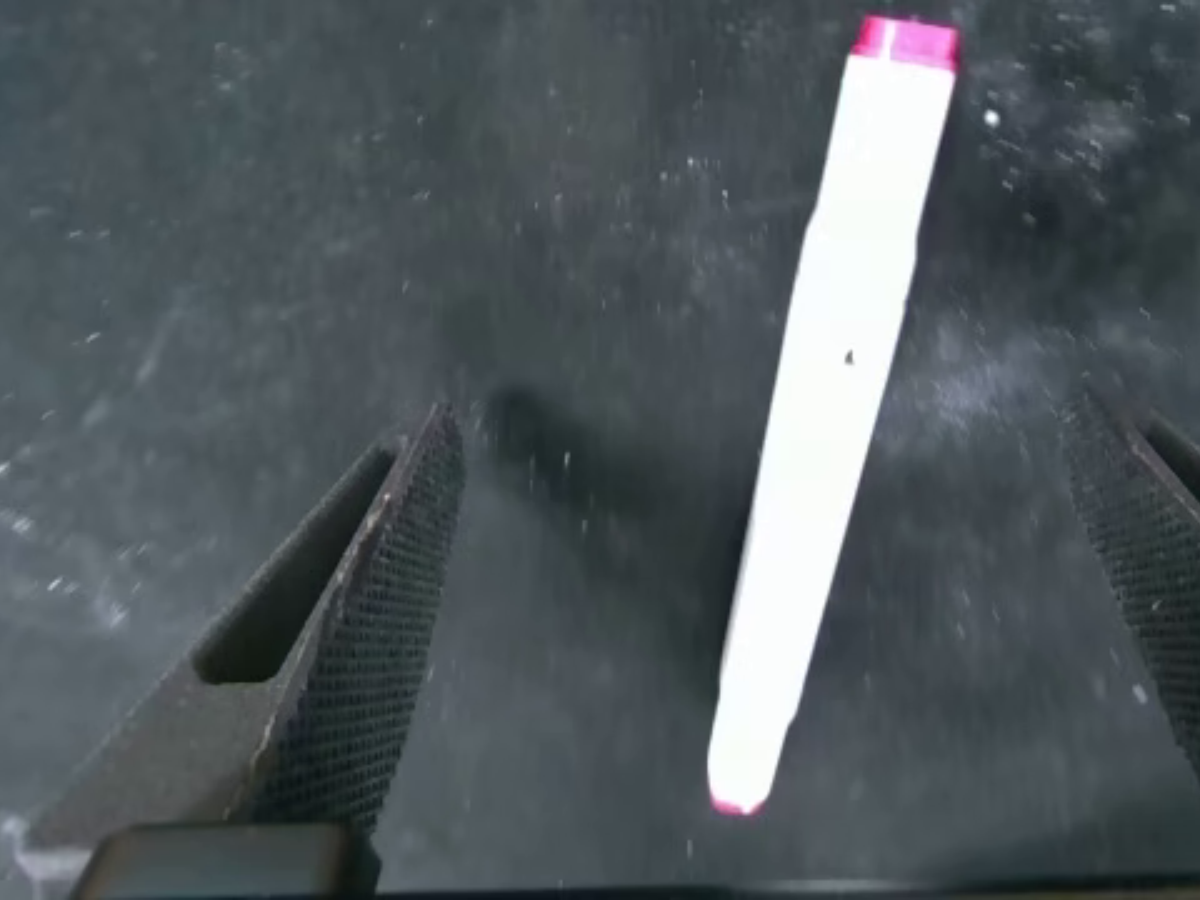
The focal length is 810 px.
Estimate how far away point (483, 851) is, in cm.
19.7
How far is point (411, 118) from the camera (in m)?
0.12
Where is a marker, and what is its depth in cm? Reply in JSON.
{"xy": [856, 258], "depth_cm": 11.7}
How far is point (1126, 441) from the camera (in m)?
0.10
